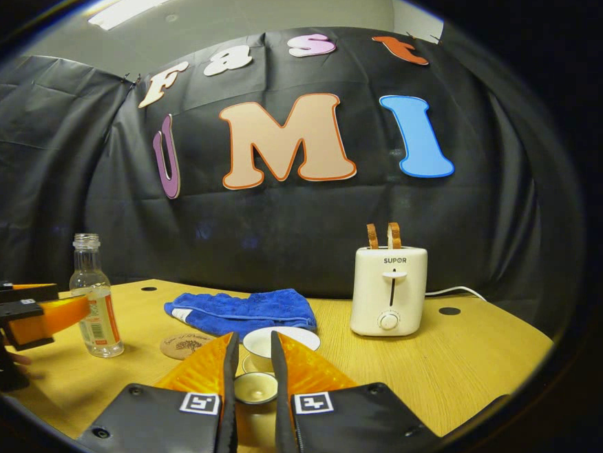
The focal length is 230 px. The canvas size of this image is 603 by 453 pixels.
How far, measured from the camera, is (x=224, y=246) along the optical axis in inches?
25.73

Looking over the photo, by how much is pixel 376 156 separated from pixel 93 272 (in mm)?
665

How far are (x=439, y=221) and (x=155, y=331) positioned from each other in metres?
0.72

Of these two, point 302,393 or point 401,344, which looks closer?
point 302,393

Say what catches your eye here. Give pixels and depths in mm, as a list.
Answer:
- teacup lid (255,387): 85 mm

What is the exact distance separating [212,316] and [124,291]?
0.44 meters

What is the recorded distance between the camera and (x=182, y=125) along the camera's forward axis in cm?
67.0

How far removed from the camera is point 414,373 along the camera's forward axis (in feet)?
0.66

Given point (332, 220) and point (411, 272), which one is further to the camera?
point (332, 220)

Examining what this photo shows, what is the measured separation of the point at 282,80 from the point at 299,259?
0.68 m

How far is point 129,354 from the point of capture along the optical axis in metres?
0.20

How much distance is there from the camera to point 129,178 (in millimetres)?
737

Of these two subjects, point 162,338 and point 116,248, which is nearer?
point 162,338

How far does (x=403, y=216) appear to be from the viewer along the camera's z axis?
0.54m

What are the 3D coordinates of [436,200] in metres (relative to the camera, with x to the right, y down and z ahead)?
(0.372, -0.084, 0.514)

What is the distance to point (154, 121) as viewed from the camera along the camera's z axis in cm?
71.6

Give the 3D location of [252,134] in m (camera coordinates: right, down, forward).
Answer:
(-0.134, -0.320, 0.602)

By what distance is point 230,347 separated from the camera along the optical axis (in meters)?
0.10
